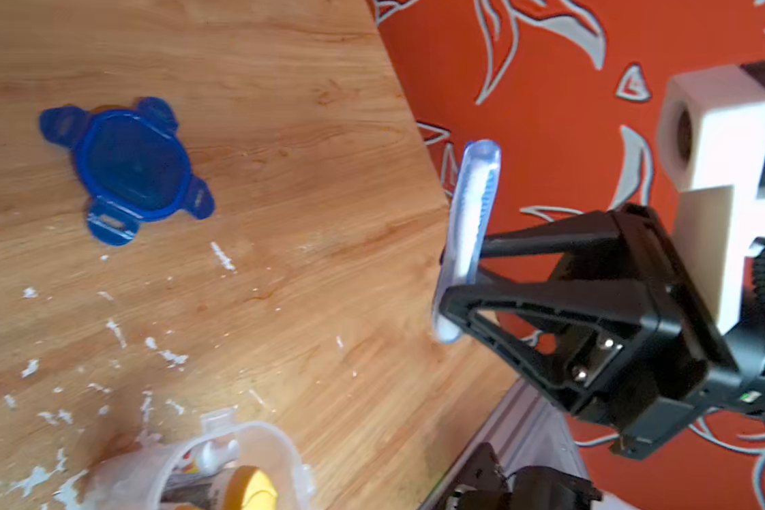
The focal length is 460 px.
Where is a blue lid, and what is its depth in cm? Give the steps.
Pixel: (142, 183)
Edges: (83, 184), (177, 140)
Size in pixels = √((177 − 83)² + (184 − 140)²) = 104 px
Actual size ≈ 8.3 cm
Depth = focal length × actual size ÷ size in pixels = 460 × 8.3 ÷ 104 = 36.7 cm
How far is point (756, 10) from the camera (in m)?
0.47
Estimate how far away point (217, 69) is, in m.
0.45
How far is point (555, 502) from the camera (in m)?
0.42
